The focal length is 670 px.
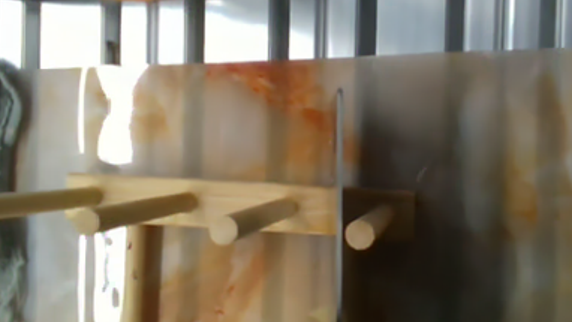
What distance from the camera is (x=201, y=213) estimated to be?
0.966 ft

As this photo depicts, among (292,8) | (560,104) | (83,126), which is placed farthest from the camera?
(83,126)

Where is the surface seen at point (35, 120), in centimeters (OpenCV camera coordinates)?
(-11.7, -1.9, 33.2)

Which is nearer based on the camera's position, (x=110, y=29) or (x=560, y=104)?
(x=560, y=104)

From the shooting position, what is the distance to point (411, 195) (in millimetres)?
286

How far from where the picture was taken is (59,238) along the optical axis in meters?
0.329

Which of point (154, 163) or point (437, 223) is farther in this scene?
point (154, 163)

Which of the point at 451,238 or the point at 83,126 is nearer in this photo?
the point at 451,238

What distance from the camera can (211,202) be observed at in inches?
11.63

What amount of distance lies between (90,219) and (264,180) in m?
0.104

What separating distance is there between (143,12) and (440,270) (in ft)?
0.586

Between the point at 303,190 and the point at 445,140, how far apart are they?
0.216 ft

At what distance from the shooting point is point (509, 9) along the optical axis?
283 millimetres

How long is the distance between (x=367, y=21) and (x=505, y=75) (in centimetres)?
6.5

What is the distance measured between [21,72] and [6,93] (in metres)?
0.012

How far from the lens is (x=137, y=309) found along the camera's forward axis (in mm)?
316

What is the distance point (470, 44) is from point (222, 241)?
149mm

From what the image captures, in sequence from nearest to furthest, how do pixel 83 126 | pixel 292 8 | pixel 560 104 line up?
pixel 560 104, pixel 292 8, pixel 83 126

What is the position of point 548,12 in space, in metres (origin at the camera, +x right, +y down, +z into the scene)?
(0.111, -0.063, 0.279)

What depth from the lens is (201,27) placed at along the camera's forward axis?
1.030 feet

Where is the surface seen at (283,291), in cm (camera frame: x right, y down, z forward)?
(-0.1, 5.8, 30.4)

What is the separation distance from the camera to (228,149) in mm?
310

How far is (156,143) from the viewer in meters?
0.318
